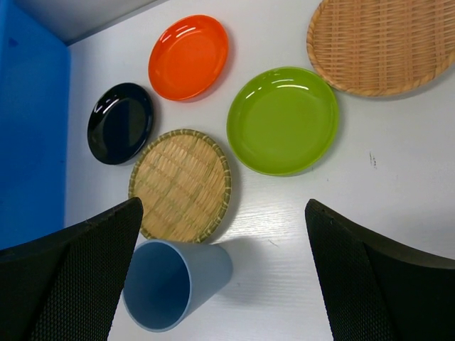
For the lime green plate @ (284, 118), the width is 0.15 m.
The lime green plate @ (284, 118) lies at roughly 0.38 m from the camera.
